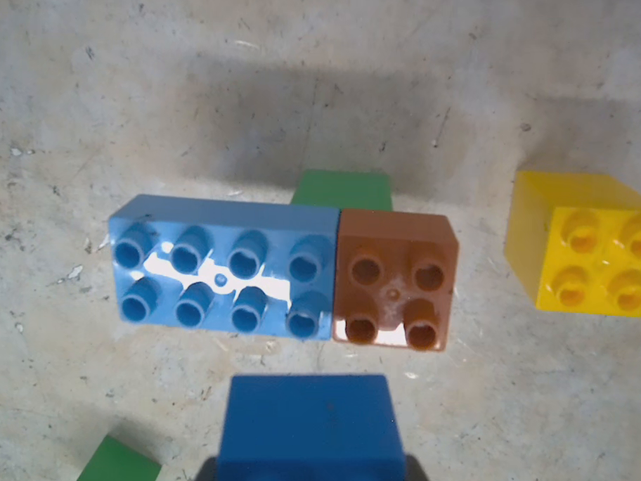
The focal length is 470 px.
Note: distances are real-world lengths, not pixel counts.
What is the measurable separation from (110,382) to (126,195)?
9.1 centimetres

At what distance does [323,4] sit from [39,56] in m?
0.111

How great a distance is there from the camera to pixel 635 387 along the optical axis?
0.201 meters

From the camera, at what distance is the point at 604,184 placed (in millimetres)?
158

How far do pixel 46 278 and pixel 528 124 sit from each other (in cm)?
20.9

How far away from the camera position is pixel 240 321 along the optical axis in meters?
0.138

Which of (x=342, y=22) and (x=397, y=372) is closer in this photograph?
(x=342, y=22)

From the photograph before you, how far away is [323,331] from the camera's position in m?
0.138

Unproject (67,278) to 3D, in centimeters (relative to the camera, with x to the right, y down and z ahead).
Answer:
(-11.3, 1.5, 21.1)

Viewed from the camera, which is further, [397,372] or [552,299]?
[397,372]

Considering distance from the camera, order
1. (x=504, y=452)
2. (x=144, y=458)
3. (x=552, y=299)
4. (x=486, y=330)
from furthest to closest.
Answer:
(x=144, y=458) → (x=504, y=452) → (x=486, y=330) → (x=552, y=299)

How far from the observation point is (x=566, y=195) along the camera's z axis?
148mm

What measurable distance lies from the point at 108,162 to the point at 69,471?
16.2cm

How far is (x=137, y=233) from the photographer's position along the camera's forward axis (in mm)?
131

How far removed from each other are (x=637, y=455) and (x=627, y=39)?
0.536 feet

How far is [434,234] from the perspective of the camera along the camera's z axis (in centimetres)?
13.1

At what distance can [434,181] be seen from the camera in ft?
0.581

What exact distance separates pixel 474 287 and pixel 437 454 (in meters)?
0.080

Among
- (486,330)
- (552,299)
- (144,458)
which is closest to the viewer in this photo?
(552,299)

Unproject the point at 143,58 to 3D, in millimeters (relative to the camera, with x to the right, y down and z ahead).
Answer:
(-66, -64, 171)

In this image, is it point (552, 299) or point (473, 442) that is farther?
point (473, 442)

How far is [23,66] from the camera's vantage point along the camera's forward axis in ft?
0.580

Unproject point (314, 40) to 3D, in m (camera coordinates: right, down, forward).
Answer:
(-0.002, -0.066, 0.162)
